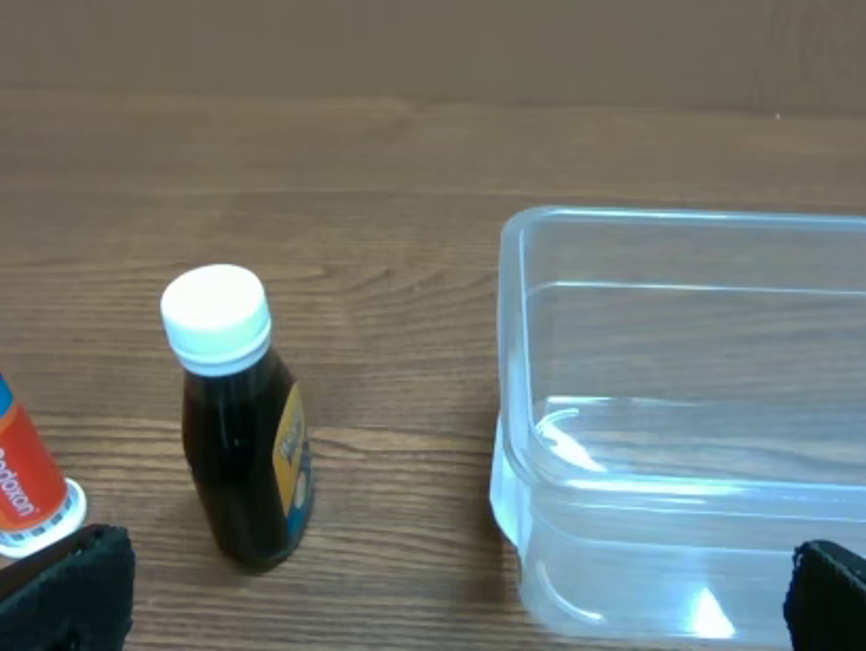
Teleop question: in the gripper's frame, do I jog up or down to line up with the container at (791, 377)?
Go down.

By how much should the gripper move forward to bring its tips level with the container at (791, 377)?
19.7 cm along the approach axis.

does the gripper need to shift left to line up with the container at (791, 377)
no

